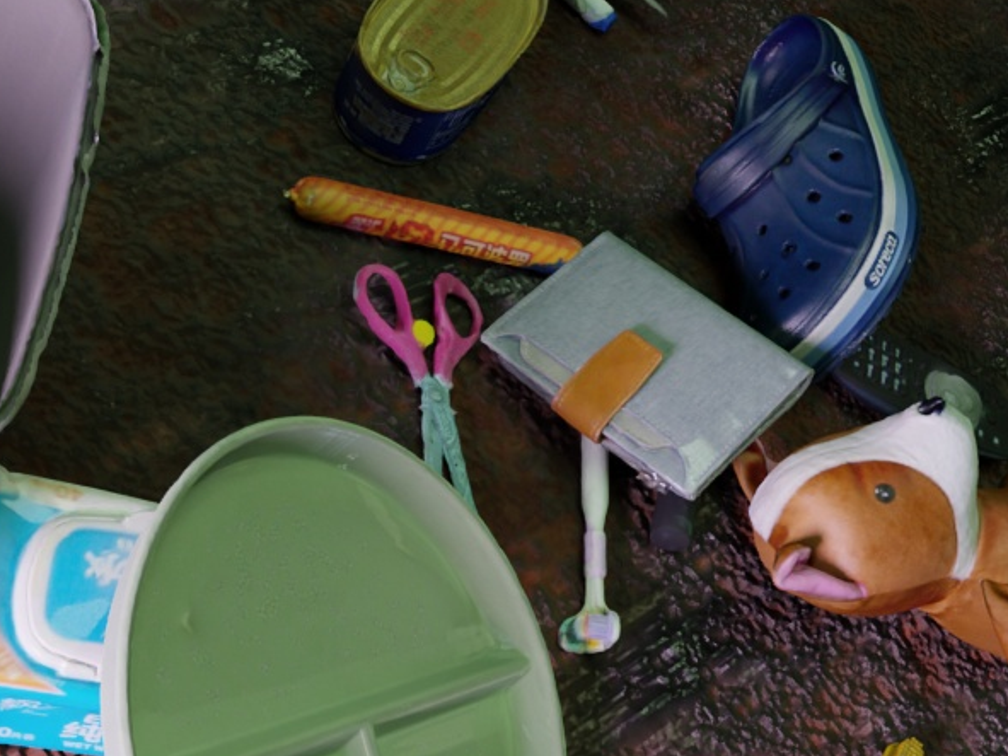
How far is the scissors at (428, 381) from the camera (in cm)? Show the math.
Opposite edges: (367, 264), (473, 506)
True size across the view ≈ 12.4 cm
Apparent size = √((473 − 367)² + (506 − 264)²) = 264 px
Focal length ≈ 1570 px
Distance from the camera = focal length × true size / apparent size = 1570 × 12.4 / 264 = 73.7 cm
